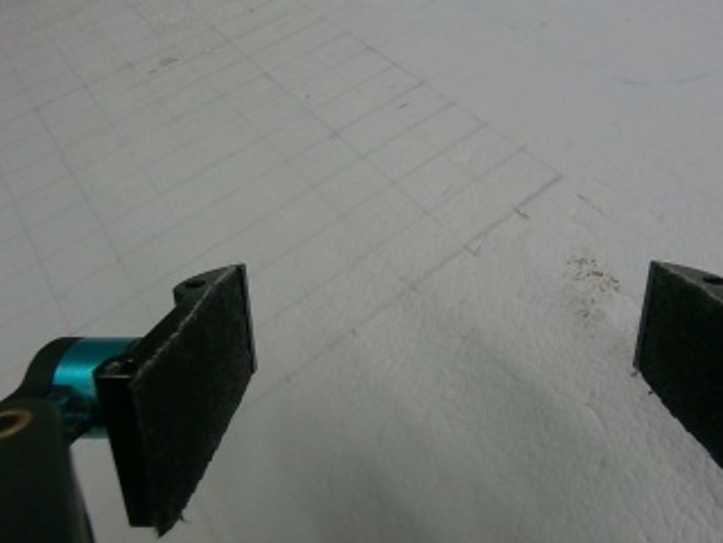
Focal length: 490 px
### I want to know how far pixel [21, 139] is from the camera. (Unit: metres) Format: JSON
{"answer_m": 0.230}

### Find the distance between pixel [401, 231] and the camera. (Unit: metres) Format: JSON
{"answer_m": 0.170}

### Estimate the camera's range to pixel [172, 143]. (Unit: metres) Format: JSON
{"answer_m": 0.214}

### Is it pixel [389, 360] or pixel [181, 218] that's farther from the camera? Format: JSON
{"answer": "pixel [181, 218]"}

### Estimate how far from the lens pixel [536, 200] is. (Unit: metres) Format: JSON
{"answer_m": 0.170}

